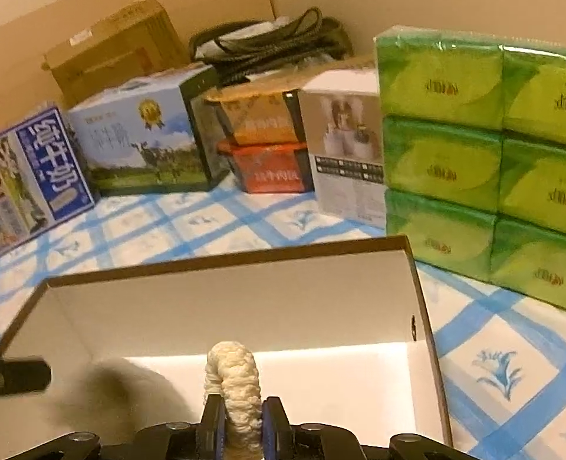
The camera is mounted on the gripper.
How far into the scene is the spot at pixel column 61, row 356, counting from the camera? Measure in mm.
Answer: 391 millimeters
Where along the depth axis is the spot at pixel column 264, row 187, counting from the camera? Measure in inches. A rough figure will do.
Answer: 28 inches
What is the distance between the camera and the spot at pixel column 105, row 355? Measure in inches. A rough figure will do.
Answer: 17 inches
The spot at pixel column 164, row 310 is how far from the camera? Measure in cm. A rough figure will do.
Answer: 39 centimeters
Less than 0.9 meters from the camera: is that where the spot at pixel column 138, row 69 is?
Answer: No
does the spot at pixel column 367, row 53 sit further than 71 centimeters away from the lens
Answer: Yes
